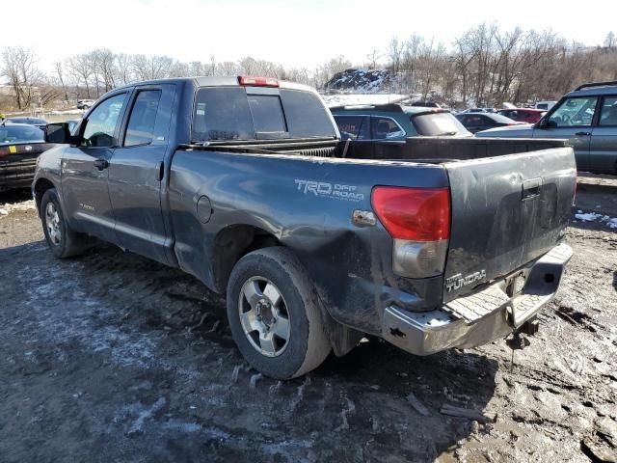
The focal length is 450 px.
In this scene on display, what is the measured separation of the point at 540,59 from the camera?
171 ft

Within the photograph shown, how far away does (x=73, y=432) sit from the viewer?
258cm

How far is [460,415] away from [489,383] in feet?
1.43

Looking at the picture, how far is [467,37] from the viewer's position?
56.8 metres

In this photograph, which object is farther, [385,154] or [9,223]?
[9,223]

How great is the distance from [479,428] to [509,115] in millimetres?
20938

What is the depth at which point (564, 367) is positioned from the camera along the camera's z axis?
3131mm

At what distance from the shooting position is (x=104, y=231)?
4.56 metres

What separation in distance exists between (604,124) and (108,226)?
9.07 m

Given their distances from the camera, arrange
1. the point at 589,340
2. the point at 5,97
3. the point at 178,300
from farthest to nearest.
1. the point at 5,97
2. the point at 178,300
3. the point at 589,340

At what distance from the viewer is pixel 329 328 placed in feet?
9.05

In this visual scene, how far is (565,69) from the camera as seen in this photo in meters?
50.5

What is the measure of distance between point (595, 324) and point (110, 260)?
5.12 m

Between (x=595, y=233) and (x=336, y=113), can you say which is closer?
(x=595, y=233)

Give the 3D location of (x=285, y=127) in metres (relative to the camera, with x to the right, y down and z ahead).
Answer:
(-0.21, -0.97, 4.26)

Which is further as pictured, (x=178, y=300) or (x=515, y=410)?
(x=178, y=300)

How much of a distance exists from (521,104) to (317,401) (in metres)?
51.8

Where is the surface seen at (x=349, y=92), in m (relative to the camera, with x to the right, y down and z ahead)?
(7.01, -23.85, 77.69)

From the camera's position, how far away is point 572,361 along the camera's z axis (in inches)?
127

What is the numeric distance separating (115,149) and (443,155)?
120 inches

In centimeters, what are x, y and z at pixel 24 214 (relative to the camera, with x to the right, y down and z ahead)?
(-531, -32, 849)

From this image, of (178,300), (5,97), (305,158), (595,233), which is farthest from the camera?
(5,97)

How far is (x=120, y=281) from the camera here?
4875 mm
